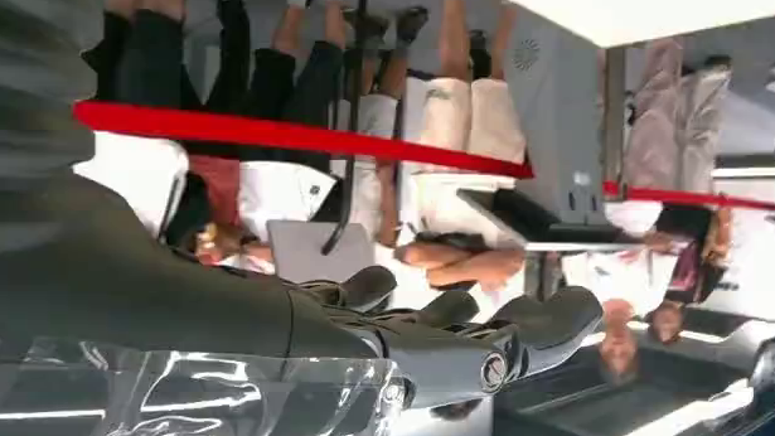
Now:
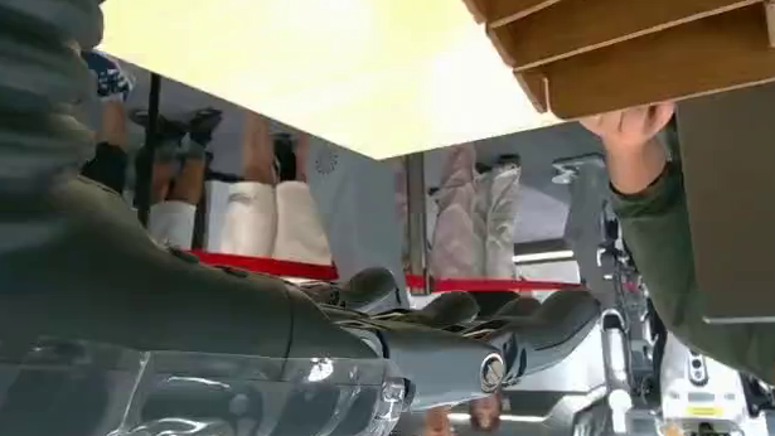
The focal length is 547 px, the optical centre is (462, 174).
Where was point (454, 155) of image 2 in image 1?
[657, 55]
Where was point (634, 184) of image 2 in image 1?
out of view
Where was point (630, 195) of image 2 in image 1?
out of view
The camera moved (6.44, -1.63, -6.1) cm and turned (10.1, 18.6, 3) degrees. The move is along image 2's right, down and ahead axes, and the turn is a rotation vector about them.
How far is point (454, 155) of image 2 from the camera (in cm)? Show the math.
Same point in image 1: (657, 55)
Lens distortion: small
Without the rotation = (657, 55) rotated by (-10.1, -18.6, -3) degrees = (466, 153)
Shift in x = 466 − 454 = 12 px
Pixels from centre = 466 − 462 = 4 px
Depth = (focal length × move right − pixels from centre × move ahead) ÷ shift = (547 × 6.44 − 4 × (-6.1)) ÷ 12 = (3522.68 − (-24.4)) ÷ 12 = 3547.08 ÷ 12 = 295.6 cm
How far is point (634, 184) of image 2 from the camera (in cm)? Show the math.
Same point in image 1: out of view, so can't triangulate
Depth ≈ 79.5 cm
